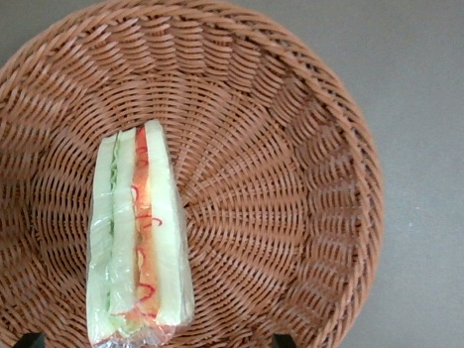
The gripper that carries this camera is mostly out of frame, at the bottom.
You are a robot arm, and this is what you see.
In order to align with the basket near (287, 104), should the arm translate left or right?
Right
How much up-down offset separates the basket from the TCP's approach line in the tool frame?
Up by 11.2 cm
If the hand keeps moving straight where it points, how far until the fingertips are level with the basket?
12.1 cm
